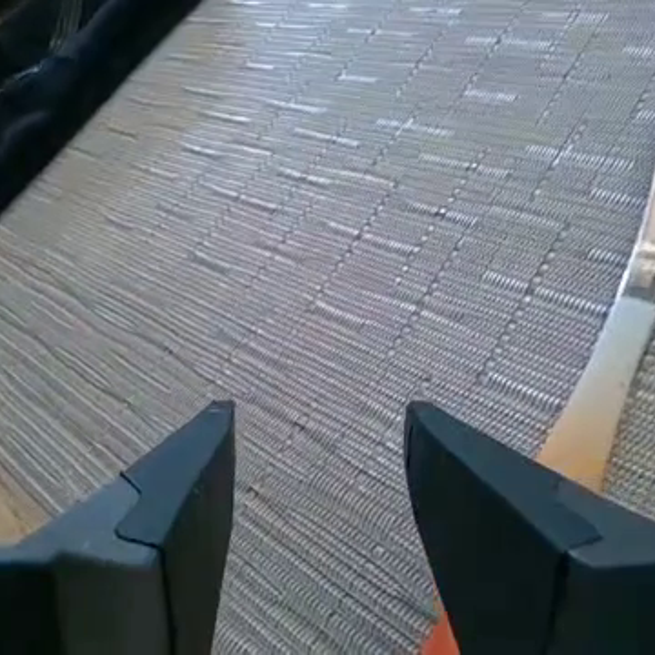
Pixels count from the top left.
How far does the orange-handled knife near column 610, row 346 sit from the gripper fingertips in millimeters? Return JSON. Answer: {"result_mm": 75}
